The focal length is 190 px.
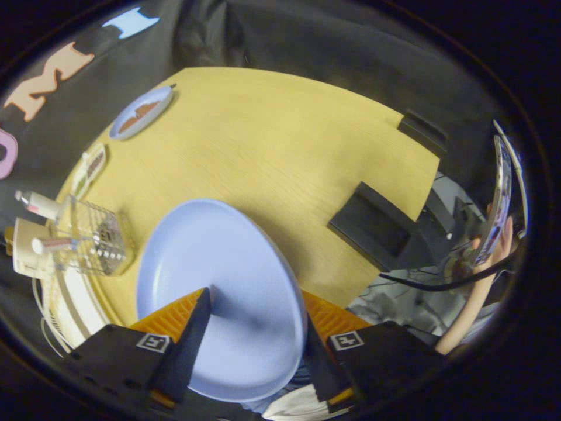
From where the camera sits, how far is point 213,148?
26.7 centimetres

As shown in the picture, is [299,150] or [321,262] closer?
[321,262]

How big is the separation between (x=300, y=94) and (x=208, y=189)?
0.251m

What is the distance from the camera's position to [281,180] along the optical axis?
22.0 centimetres

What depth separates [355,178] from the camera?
0.200 m

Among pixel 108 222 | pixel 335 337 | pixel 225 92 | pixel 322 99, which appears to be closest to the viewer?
pixel 335 337

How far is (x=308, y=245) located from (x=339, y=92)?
297 mm

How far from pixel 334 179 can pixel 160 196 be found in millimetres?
243

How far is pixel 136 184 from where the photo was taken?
262 mm

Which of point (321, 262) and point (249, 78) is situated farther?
point (249, 78)

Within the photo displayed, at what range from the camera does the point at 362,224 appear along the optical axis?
15.6 cm

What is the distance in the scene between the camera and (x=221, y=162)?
25.2 centimetres

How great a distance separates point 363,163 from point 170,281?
267mm

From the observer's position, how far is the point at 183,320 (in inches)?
3.31

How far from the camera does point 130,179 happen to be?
269mm

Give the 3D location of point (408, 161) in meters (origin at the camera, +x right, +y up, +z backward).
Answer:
(0.163, 0.071, -0.193)

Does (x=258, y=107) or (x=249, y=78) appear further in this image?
(x=249, y=78)

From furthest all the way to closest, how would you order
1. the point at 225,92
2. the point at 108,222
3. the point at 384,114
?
1. the point at 225,92
2. the point at 384,114
3. the point at 108,222

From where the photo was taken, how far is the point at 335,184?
203 mm

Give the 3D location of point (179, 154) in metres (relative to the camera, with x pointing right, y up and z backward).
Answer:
(-0.163, 0.110, -0.273)

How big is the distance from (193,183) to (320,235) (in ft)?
0.615

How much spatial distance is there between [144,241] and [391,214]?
0.306m

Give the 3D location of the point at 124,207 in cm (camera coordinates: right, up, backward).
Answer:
(-26.3, 0.9, -24.7)
